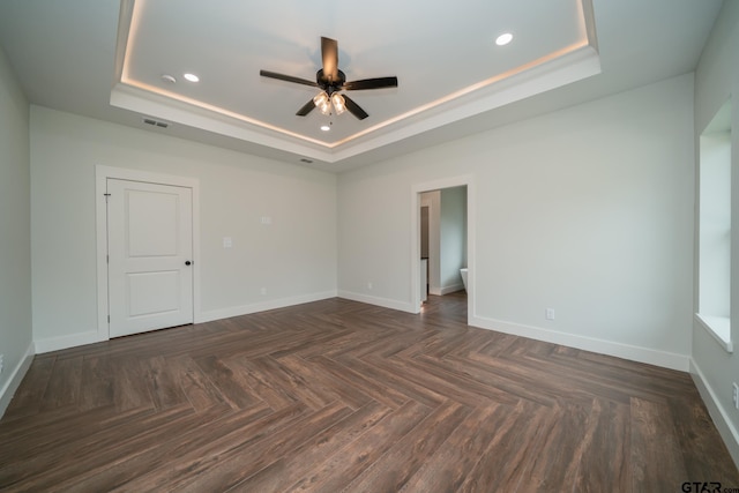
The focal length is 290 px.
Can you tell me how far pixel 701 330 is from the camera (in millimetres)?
2369

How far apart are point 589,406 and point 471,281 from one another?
212cm

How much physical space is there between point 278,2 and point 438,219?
200 inches

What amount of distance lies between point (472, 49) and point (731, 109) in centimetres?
184

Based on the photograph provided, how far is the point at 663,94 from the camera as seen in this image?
2766 millimetres

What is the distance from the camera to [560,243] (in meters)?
3.40

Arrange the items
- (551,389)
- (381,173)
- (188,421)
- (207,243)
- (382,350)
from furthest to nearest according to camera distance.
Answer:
(381,173) > (207,243) > (382,350) > (551,389) > (188,421)

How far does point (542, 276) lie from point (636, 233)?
0.99m

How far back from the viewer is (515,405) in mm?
2189

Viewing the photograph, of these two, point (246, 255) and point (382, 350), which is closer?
point (382, 350)

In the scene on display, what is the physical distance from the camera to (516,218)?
374cm

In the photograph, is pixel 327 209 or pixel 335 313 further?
pixel 327 209

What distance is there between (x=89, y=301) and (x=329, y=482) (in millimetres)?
3876

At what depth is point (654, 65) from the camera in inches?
99.4

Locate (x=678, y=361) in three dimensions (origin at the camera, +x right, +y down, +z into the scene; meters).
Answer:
(2.88, 1.08, 2.71)

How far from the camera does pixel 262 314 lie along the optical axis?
4922 millimetres

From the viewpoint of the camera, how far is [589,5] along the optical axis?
2045mm

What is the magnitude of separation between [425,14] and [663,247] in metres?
3.04

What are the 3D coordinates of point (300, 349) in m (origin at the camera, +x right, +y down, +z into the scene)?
(-0.80, 1.19, 3.37)

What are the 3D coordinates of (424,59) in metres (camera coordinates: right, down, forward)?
(0.53, -1.80, 2.79)

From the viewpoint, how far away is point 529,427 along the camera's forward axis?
76.1 inches

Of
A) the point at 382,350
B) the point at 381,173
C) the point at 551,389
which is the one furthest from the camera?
the point at 381,173

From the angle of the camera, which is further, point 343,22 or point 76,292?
point 76,292
